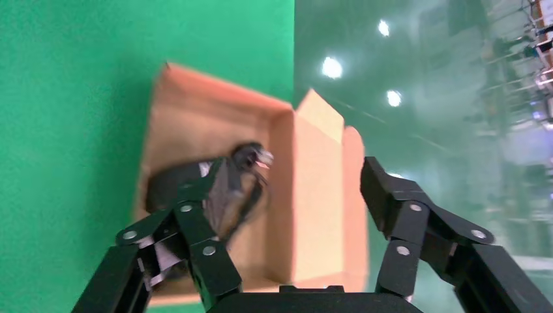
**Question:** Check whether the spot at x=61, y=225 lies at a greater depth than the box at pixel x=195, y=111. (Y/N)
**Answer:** N

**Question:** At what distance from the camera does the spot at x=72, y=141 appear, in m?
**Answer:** The camera is 0.270 m from the spot at x=72, y=141.

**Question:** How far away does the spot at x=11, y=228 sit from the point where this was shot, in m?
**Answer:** Its depth is about 0.233 m.

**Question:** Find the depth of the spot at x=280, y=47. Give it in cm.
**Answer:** 46.6 cm or so.

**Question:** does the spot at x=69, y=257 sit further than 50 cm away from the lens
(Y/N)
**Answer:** N

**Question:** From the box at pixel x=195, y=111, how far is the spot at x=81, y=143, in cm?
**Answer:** approx 12.6 cm

